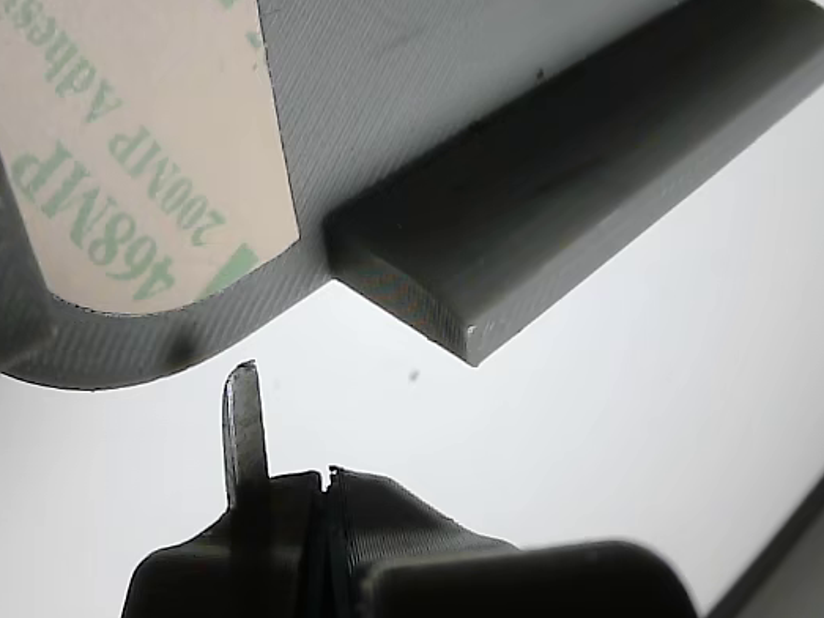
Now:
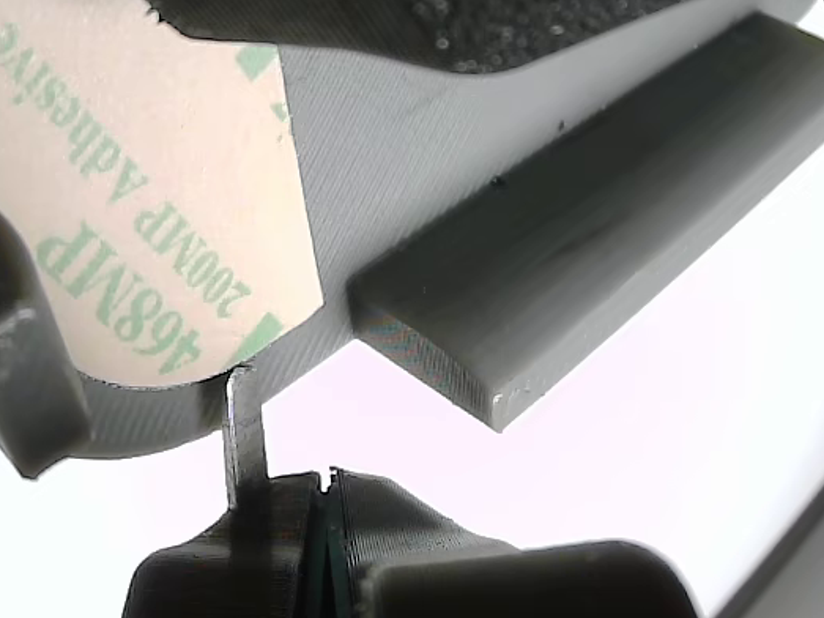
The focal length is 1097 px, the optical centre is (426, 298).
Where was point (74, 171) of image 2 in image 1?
[50, 90]
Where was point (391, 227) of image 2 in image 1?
[368, 166]
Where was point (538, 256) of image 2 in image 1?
[514, 194]
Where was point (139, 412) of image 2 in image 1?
[113, 341]
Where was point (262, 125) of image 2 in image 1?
[237, 53]
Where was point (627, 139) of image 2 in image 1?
[607, 87]
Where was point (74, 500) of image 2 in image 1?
[59, 462]
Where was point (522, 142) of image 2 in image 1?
[500, 87]
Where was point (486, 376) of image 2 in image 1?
[460, 307]
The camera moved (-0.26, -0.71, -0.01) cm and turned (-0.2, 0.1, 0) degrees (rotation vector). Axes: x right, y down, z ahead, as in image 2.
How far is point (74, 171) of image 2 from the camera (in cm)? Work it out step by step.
In image 1: (50, 90)
Lens distortion: too large to triangulate
Depth by eye ≈ 8.2 cm
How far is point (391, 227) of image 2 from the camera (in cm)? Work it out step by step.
In image 1: (368, 166)
Lens distortion: small
Without the rotation = (368, 166) rotated by (0.2, -0.1, 0) degrees = (366, 162)
Shift in y = 162 - 227 = -65 px
Pixels from centre = 162 - 298 = -136 px
Depth = (focal length · move down - pixels from centre · move ahead) / shift = (1097 · (-0.71) - (-136) · (-0.01)) / (-65) = (-778.87 - 1.36) / (-65) = -780.23 / (-65) = 12.0 cm
